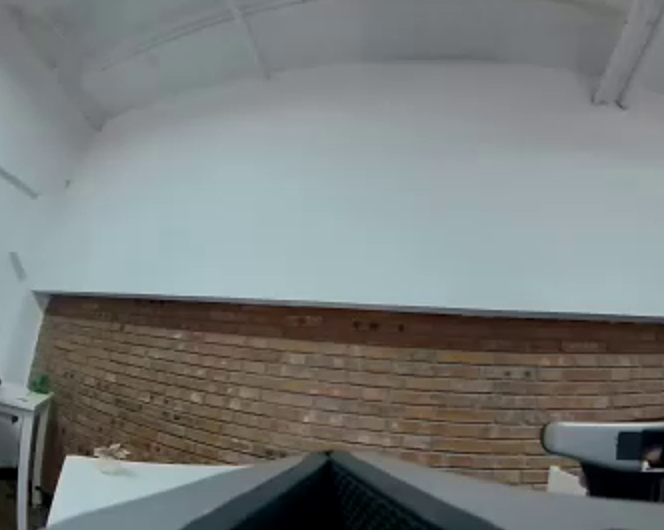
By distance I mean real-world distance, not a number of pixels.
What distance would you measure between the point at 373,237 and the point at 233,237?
26.18 inches

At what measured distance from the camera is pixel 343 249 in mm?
1271

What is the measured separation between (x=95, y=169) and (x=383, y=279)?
2.426 metres

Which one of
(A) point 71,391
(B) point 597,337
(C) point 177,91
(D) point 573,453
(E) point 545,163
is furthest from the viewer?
(C) point 177,91

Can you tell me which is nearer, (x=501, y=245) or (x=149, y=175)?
(x=501, y=245)

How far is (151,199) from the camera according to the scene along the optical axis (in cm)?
168.2

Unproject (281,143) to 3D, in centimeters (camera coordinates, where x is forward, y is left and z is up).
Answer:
(162.0, 27.8, 68.0)

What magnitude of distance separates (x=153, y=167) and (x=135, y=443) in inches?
66.61

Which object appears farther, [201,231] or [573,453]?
[201,231]

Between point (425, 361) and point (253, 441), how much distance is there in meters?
0.795

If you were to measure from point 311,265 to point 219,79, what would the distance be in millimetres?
1769

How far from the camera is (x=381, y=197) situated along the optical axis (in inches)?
52.78

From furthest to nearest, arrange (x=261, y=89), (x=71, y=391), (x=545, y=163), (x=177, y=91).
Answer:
(x=177, y=91) → (x=261, y=89) → (x=71, y=391) → (x=545, y=163)

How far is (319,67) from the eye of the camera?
1.889 meters

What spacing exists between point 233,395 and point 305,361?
1.207ft

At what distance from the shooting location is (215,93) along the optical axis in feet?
6.644

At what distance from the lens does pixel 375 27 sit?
160.1 cm

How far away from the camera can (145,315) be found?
1510mm

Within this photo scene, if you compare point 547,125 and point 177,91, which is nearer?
point 547,125

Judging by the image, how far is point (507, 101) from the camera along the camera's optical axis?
4.804 feet

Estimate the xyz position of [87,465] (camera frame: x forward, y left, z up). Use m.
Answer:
(0.593, 0.692, -0.550)

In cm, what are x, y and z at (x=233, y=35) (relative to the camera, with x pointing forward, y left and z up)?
(172.0, 63.8, 154.4)

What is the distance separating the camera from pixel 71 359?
1497mm
